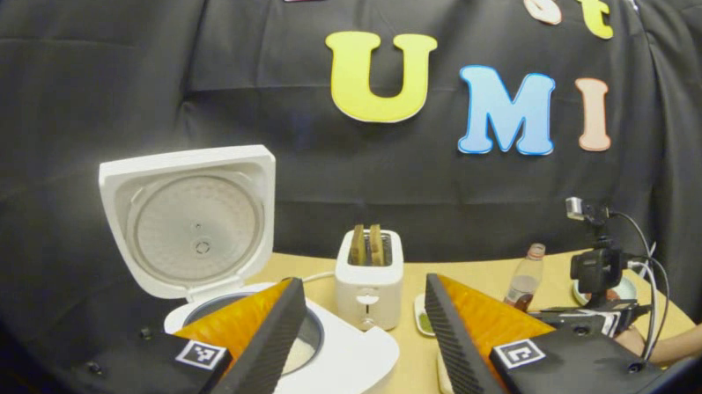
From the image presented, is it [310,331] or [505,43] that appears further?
[505,43]

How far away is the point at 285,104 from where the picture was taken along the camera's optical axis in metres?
0.847

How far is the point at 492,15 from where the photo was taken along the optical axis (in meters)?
0.683

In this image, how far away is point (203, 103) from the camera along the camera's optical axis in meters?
0.839

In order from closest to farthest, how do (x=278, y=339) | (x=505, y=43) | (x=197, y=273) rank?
(x=278, y=339) → (x=197, y=273) → (x=505, y=43)

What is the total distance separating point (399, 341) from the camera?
538 millimetres

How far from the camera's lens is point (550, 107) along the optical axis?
0.760m

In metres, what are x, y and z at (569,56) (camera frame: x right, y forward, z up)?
(0.824, 0.685, 0.565)

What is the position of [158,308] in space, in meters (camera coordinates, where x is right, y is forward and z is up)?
(-0.582, 0.641, -0.409)

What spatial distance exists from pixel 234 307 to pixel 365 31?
3.050 ft

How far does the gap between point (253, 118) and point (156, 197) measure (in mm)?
651

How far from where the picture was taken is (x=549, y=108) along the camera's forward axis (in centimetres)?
76.3

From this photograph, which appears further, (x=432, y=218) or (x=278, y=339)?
(x=432, y=218)

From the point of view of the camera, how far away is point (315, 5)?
0.739 meters

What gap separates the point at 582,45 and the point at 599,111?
0.313 meters

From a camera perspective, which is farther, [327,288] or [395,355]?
[327,288]

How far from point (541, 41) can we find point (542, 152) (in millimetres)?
473

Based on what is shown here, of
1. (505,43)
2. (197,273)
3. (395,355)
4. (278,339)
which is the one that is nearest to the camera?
(278,339)

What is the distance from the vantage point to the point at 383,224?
0.957 m

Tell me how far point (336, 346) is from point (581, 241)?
3.728 feet

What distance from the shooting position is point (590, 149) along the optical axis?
2.567 feet

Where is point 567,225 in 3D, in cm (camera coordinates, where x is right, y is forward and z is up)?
(85.4, 87.6, -16.7)

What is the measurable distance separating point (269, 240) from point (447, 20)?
910 millimetres
